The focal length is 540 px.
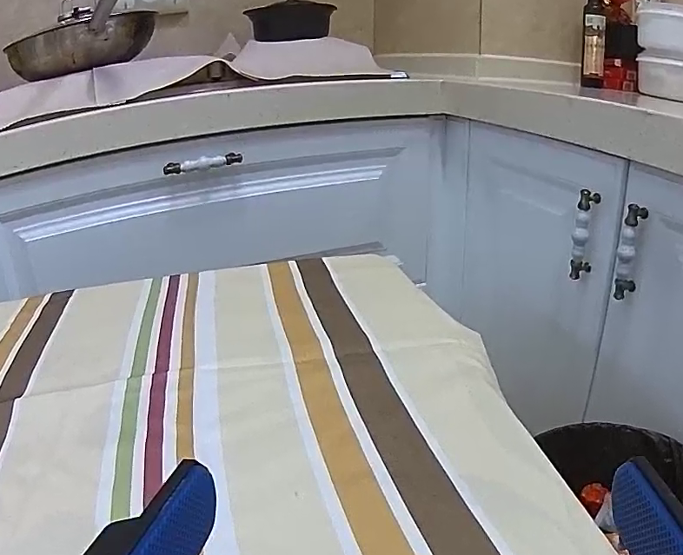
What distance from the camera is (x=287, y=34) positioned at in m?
0.993

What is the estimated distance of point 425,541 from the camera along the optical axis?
9.31 inches

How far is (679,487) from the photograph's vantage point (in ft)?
1.613

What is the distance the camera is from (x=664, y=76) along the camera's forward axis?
835 mm

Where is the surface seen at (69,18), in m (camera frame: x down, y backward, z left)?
(-0.491, -0.837, 0.526)

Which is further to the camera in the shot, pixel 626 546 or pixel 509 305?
pixel 509 305

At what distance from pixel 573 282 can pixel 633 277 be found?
0.108 meters

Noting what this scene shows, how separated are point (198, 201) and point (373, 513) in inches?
24.97

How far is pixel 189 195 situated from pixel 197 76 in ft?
0.615

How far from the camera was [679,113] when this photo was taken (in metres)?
0.775

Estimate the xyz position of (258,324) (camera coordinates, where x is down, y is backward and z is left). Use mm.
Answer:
(40, -459, 72)

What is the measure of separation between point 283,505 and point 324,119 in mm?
653

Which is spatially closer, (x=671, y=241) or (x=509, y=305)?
(x=671, y=241)

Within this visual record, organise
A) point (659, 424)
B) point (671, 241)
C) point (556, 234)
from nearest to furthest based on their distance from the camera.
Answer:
point (671, 241), point (659, 424), point (556, 234)

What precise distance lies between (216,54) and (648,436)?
44.11 inches

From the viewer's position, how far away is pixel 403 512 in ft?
0.836

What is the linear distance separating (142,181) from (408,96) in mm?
438

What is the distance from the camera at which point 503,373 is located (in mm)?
878

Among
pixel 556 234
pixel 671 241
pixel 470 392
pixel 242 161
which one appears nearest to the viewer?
pixel 470 392

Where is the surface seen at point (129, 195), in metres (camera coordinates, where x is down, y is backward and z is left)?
(-0.125, -0.754, 0.318)

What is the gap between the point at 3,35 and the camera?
1.010m

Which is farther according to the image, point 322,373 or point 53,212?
point 53,212

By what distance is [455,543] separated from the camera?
23.3 cm
